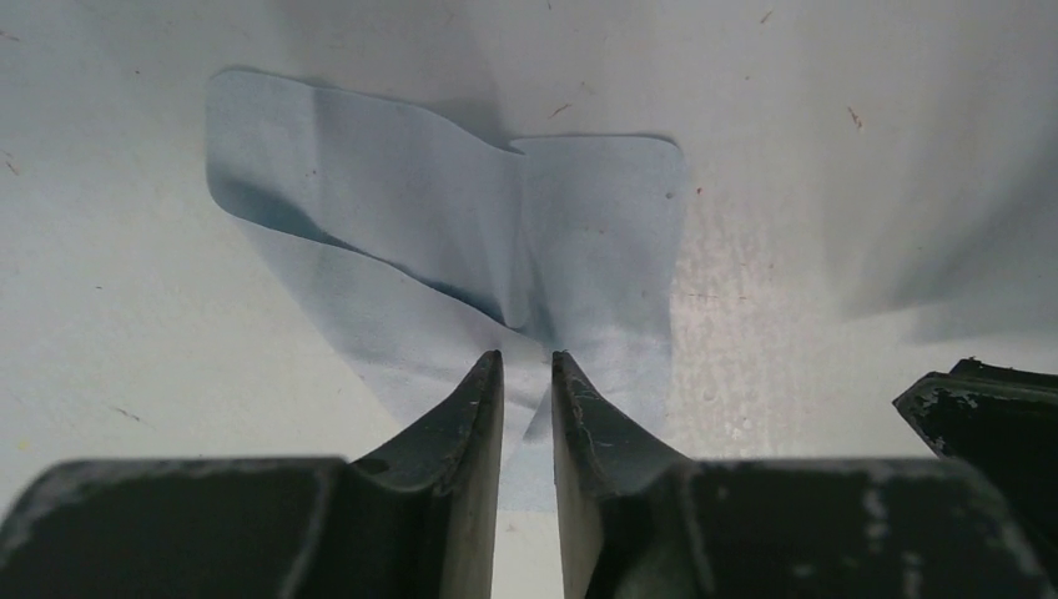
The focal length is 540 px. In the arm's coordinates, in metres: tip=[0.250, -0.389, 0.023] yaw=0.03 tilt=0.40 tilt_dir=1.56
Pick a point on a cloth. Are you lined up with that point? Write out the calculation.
Cloth: at (413, 212)
Spot straight below the gripper: (525, 347)
Error right in the image ≈ -0.029 m
Error up in the image ≈ 0.041 m
Image right, in the arm's axes = (cos(yaw), sin(yaw)) = (cos(0.03), sin(0.03)) = (1.000, 0.030)
Image up, in the arm's axes = (-sin(yaw), cos(yaw)) = (-0.030, 1.000)
Move = error right × image right + error up × image up = -0.029 × (1.000, 0.030) + 0.041 × (-0.030, 1.000) = (-0.030, 0.040) m
New position = tip + move = (0.250, -0.389) + (-0.030, 0.040) = (0.220, -0.349) m
Distance to move = √((-0.030)² + 0.040²) = 0.050 m
Lined up (within 0.02 m)? 0.050 ≥ 0.02, so no
